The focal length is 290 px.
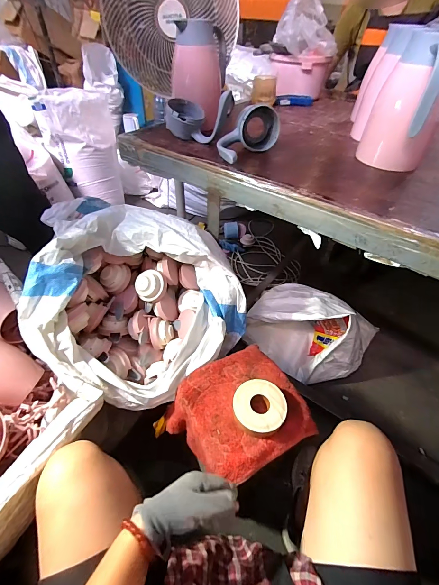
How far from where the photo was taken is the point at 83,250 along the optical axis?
2.167 ft

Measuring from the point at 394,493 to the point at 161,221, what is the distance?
668 mm

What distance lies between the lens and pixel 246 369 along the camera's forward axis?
24.87 inches

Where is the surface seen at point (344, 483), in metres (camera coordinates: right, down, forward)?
(0.189, 0.289, 0.434)

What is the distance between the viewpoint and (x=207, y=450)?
0.521 m

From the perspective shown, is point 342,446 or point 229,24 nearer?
point 342,446

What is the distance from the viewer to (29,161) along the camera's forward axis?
149.4 centimetres

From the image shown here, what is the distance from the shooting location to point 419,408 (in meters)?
0.974

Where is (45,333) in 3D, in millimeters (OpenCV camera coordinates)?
(-344, 82, 566)

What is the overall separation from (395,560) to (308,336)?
77.2 centimetres

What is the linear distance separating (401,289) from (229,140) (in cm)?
110.3

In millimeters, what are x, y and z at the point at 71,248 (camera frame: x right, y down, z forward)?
(-322, -96, 624)

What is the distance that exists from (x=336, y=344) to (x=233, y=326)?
325 millimetres

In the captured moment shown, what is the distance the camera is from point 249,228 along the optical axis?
69.41 inches

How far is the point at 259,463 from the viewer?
0.509 m

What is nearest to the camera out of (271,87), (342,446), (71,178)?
(342,446)

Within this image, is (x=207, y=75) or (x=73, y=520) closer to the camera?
(x=73, y=520)

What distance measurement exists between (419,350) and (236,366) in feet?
3.654

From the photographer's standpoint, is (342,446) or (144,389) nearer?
(342,446)

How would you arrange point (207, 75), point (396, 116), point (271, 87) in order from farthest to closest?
point (271, 87) → point (207, 75) → point (396, 116)

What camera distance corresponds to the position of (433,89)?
509 mm

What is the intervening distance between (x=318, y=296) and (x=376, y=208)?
458mm

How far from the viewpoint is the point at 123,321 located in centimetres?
75.1
